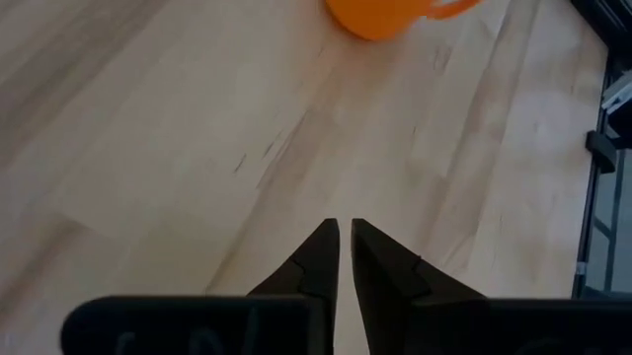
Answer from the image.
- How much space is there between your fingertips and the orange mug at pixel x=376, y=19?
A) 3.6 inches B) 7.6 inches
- B) 7.6 inches
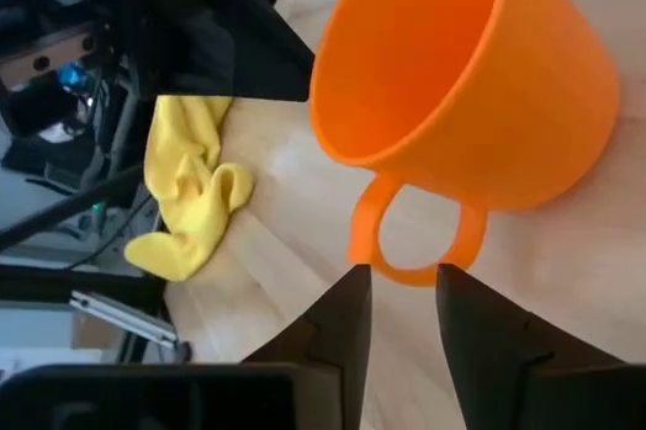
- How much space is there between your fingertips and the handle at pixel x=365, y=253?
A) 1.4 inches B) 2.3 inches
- A) 1.4 inches
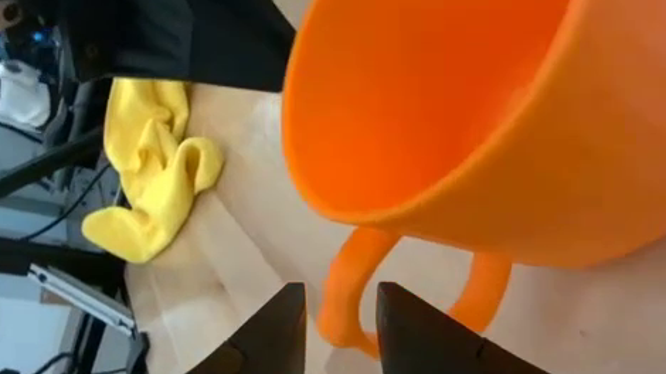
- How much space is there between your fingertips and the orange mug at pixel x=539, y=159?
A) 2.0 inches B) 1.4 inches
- A) 2.0 inches
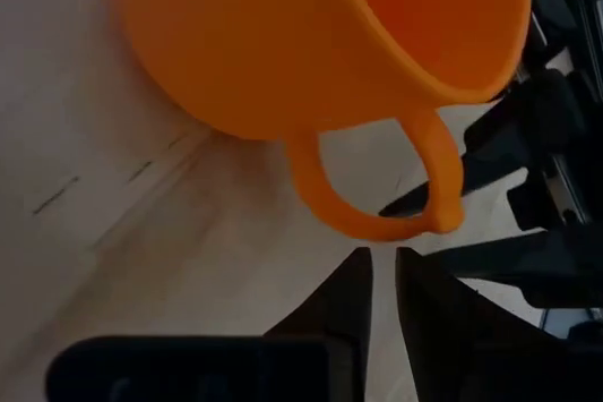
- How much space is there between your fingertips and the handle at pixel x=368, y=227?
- 0.6 inches
